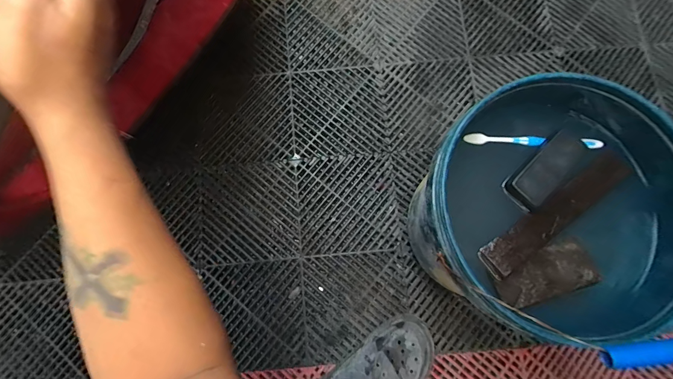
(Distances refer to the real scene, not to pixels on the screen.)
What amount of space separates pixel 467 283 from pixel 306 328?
389mm

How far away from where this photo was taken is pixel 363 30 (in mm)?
815

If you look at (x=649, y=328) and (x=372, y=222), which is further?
(x=372, y=222)

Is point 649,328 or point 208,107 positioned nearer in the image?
point 649,328

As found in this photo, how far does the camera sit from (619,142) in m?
0.49

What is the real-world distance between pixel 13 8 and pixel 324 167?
22.40 inches

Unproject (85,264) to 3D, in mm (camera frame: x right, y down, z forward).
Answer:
(-181, 54, 257)

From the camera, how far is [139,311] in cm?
26.2

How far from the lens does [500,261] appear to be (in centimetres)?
45.0

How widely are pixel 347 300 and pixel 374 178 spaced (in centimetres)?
25.0

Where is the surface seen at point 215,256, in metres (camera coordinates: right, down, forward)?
(-0.241, 0.134, 0.712)

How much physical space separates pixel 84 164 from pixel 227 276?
1.655 ft

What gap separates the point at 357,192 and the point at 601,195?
0.41 meters

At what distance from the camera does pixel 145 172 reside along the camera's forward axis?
74.3 centimetres

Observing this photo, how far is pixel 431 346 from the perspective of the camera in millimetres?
630

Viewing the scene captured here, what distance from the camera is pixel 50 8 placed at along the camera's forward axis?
21.4 cm

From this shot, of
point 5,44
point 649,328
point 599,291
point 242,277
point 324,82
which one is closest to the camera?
point 5,44

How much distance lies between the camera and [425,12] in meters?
0.83

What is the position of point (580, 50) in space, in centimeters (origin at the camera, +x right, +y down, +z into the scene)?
(56.7, -32.2, 83.0)

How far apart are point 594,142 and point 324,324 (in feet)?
1.76

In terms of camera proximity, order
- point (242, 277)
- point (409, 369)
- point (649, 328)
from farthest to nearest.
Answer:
point (242, 277), point (409, 369), point (649, 328)

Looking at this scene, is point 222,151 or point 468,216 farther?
point 222,151

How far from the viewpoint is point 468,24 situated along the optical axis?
2.723 ft
